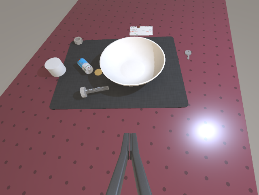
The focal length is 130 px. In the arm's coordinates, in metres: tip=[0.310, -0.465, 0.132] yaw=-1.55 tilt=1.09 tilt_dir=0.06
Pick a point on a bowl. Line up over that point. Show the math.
Bowl: at (132, 61)
Spot straight below the gripper: (134, 155)
Offset right in the picture ≈ -0.008 m
Offset up in the picture ≈ 0.276 m
Picture right, in the arm's axes = (cos(yaw), sin(yaw)) = (cos(-1.55), sin(-1.55)) = (0.021, -1.000)
Picture up, in the arm's axes = (-sin(yaw), cos(yaw)) = (1.000, 0.021)
Move = offset right × picture right + offset up × picture up = -0.008 × (0.021, -1.000) + 0.276 × (1.000, 0.021) = (0.276, 0.014) m
Target = tip + move = (0.310, -0.465) + (0.276, 0.014) = (0.586, -0.451) m
Length of the move = √(0.276² + 0.014²) = 0.276 m
Lined up already (within 0.02 m)? 0.276 ≥ 0.02, so no
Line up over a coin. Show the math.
Coin: at (98, 72)
Spot straight below the gripper: (134, 155)
Offset right in the picture ≈ -0.114 m
Offset up in the picture ≈ 0.236 m
Picture right, in the arm's axes = (cos(yaw), sin(yaw)) = (cos(-1.55), sin(-1.55)) = (0.021, -1.000)
Picture up, in the arm's axes = (-sin(yaw), cos(yaw)) = (1.000, 0.021)
Move = offset right × picture right + offset up × picture up = -0.114 × (0.021, -1.000) + 0.236 × (1.000, 0.021) = (0.234, 0.119) m
Target = tip + move = (0.310, -0.465) + (0.234, 0.119) = (0.544, -0.346) m
Length of the move = √(0.234² + 0.119²) = 0.263 m
Lined up already (within 0.02 m)? 0.263 ≥ 0.02, so no
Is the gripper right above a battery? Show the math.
Battery: at (85, 66)
Spot straight below the gripper: (134, 155)
Offset right in the picture ≈ -0.149 m
Offset up in the picture ≈ 0.241 m
Picture right, in the arm's axes = (cos(yaw), sin(yaw)) = (cos(-1.55), sin(-1.55)) = (0.021, -1.000)
Picture up, in the arm's axes = (-sin(yaw), cos(yaw)) = (1.000, 0.021)
Move = offset right × picture right + offset up × picture up = -0.149 × (0.021, -1.000) + 0.241 × (1.000, 0.021) = (0.238, 0.154) m
Target = tip + move = (0.310, -0.465) + (0.238, 0.154) = (0.548, -0.311) m
Length of the move = √(0.238² + 0.154²) = 0.283 m
Lined up (within 0.02 m)? 0.283 ≥ 0.02, so no
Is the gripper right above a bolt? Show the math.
Bolt: at (86, 91)
Spot straight below the gripper: (134, 155)
Offset right in the picture ≈ -0.133 m
Offset up in the picture ≈ 0.155 m
Picture right, in the arm's axes = (cos(yaw), sin(yaw)) = (cos(-1.55), sin(-1.55)) = (0.021, -1.000)
Picture up, in the arm's axes = (-sin(yaw), cos(yaw)) = (1.000, 0.021)
Move = offset right × picture right + offset up × picture up = -0.133 × (0.021, -1.000) + 0.155 × (1.000, 0.021) = (0.152, 0.136) m
Target = tip + move = (0.310, -0.465) + (0.152, 0.136) = (0.462, -0.329) m
Length of the move = √(0.152² + 0.136²) = 0.204 m
Lined up (within 0.02 m)? 0.204 ≥ 0.02, so no
